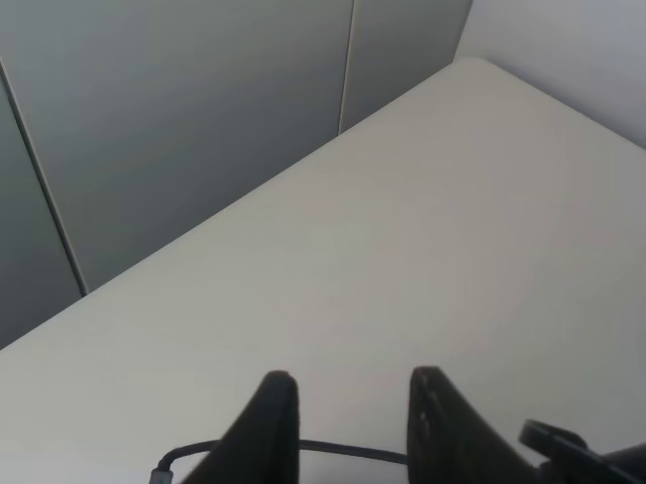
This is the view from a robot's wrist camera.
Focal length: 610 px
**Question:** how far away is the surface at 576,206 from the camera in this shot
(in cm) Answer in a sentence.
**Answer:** The surface at 576,206 has a depth from the camera of 65.2 cm.

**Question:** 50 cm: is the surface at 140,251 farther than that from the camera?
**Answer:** Yes.

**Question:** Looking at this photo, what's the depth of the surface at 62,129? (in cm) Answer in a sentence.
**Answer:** The camera is separated from the surface at 62,129 by 60.4 cm.

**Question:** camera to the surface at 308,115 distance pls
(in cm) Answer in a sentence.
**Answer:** From the lens, the surface at 308,115 is about 82.8 cm away.

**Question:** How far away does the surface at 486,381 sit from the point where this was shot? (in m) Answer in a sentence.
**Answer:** The surface at 486,381 appears at a camera distance of 0.513 m.

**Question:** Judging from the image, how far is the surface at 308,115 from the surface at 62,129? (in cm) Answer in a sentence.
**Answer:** From the surface at 308,115 to the surface at 62,129 it is 33.0 cm.

